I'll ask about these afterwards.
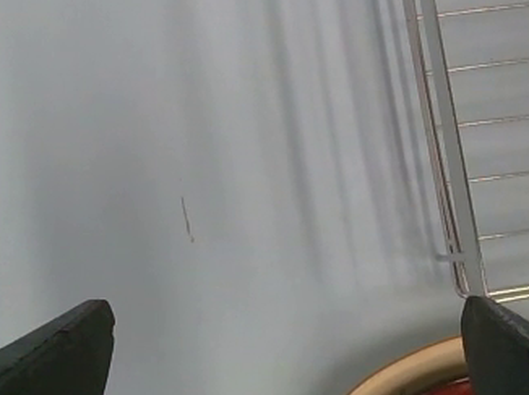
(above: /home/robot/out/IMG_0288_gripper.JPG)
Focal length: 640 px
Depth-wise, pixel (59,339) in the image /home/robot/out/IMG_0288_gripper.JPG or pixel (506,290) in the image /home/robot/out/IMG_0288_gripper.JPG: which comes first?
Pixel (59,339) in the image /home/robot/out/IMG_0288_gripper.JPG
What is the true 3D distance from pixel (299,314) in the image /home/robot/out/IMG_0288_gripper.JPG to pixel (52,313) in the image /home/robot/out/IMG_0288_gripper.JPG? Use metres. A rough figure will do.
~0.13 m
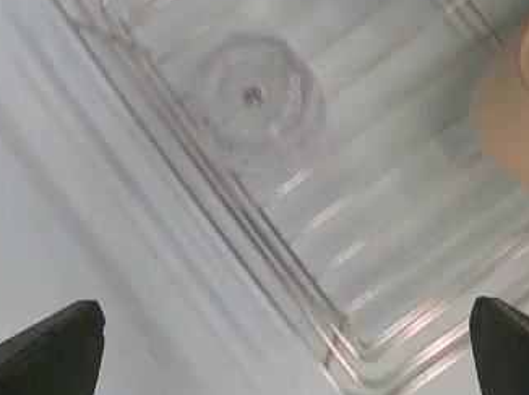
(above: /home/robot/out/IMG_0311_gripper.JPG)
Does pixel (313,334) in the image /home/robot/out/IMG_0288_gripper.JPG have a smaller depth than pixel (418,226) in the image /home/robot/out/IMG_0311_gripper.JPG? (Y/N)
Y
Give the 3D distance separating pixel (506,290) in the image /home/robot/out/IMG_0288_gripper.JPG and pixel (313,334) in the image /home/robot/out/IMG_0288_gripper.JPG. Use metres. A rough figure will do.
~0.11 m
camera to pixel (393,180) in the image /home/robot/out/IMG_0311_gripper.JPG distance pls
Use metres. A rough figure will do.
~0.44 m
